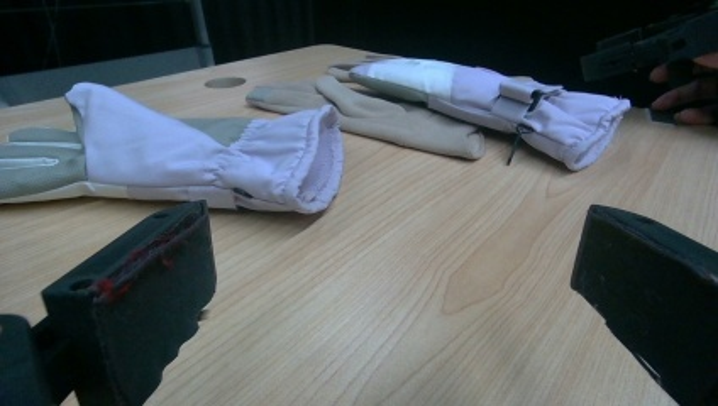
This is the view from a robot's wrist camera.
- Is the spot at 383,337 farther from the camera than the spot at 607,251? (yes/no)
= yes
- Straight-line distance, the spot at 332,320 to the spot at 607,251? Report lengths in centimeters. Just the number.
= 11.2
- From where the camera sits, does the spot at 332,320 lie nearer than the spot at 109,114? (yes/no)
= yes
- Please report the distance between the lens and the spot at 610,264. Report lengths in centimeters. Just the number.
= 7.6
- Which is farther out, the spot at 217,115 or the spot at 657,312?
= spot at 217,115
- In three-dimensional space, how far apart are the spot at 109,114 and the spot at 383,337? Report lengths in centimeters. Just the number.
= 21.7
